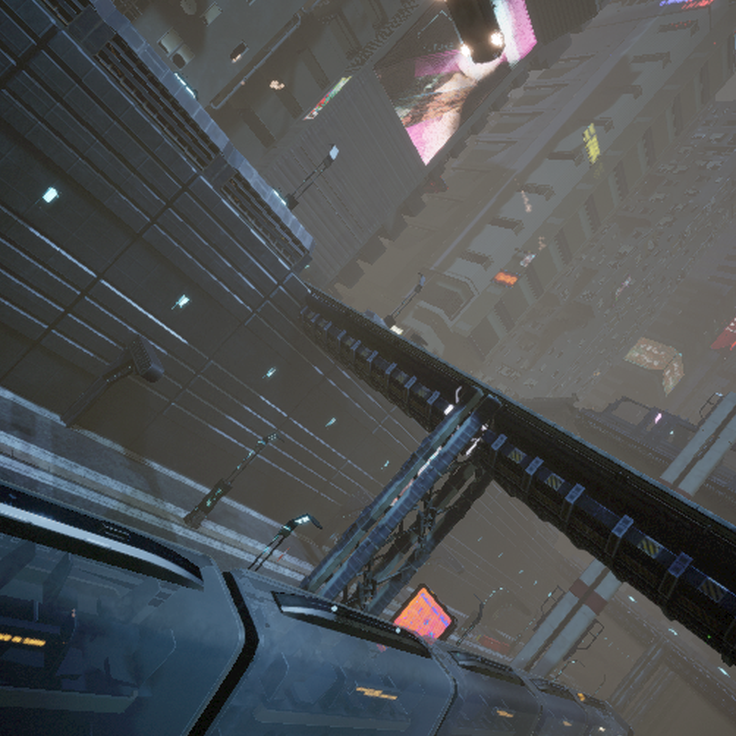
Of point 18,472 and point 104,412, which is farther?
point 104,412

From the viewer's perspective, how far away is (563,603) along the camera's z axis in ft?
101

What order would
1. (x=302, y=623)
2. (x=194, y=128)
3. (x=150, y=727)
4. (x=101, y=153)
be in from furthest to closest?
(x=194, y=128) > (x=101, y=153) > (x=302, y=623) > (x=150, y=727)

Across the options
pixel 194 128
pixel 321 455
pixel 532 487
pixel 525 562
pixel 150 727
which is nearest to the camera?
pixel 150 727

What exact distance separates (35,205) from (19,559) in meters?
16.1

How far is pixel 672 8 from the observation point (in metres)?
66.3

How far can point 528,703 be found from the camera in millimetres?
18451

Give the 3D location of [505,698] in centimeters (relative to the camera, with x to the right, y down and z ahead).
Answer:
(574, 1383, 1898)

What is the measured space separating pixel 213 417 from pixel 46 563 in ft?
42.4

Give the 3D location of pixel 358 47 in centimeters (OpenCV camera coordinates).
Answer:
(-66, -2384, 3594)

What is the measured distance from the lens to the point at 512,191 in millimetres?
63057

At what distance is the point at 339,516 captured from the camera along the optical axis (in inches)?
1276

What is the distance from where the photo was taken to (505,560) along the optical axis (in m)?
49.7

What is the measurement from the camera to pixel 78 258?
19.5 meters

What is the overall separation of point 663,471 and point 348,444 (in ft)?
76.2

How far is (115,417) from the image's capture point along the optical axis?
22.4m

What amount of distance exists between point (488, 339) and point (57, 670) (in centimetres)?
5792

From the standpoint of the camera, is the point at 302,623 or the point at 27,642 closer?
the point at 27,642

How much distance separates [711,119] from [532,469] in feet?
311

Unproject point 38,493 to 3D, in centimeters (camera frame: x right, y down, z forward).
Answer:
(-1070, 411, 1538)

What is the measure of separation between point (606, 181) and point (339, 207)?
42.3 metres

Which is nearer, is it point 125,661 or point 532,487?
point 125,661

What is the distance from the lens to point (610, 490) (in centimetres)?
1134
